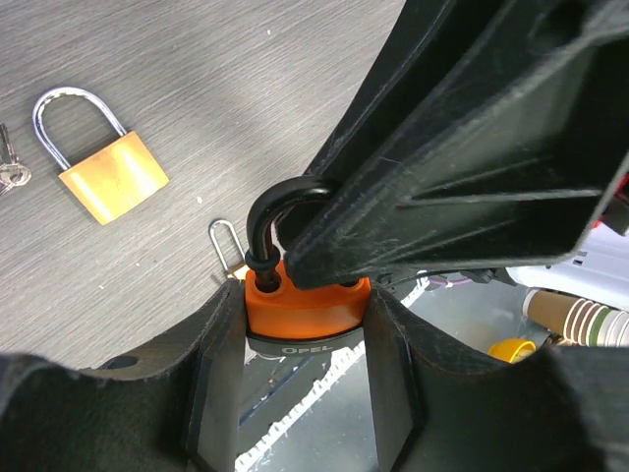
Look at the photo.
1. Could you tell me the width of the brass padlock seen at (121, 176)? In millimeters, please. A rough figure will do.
56 mm.
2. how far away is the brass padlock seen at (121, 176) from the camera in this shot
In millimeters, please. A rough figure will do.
306 mm.
